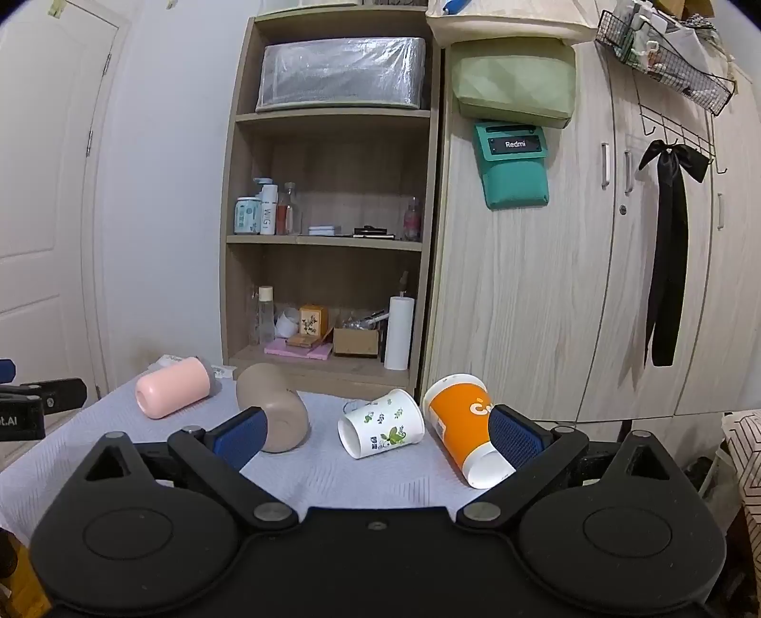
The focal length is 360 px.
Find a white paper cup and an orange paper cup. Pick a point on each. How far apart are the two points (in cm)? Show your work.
White paper cup: pixel (389, 421), depth ≈ 38.1 cm
Orange paper cup: pixel (455, 406), depth ≈ 39.6 cm
Gap across the image ≈ 7.8 cm
Depth gap = 39.6 − 38.1 = 1.5 cm
Straight-line distance = √(gap across the image² + depth gap²) = √(7.8² + 1.5²) = 7.9 cm
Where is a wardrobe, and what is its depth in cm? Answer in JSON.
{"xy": [540, 294], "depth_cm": 67.4}
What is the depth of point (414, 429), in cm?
39.0
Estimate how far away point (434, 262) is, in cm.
70.2
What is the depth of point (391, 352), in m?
0.87
